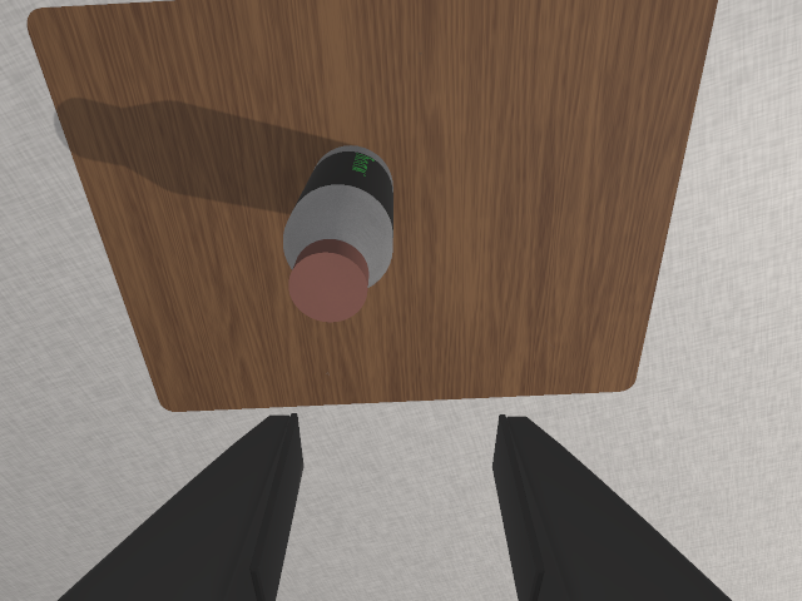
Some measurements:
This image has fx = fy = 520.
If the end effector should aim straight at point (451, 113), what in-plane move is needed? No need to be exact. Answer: 3 centimetres right and 1 centimetre up.
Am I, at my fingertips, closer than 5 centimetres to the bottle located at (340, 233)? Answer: No.
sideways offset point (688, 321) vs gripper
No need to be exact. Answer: 20 centimetres right.
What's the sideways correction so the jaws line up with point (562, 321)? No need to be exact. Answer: 11 centimetres right.
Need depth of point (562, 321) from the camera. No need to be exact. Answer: Approx. 36 centimetres.
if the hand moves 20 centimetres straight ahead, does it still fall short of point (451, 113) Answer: Yes.
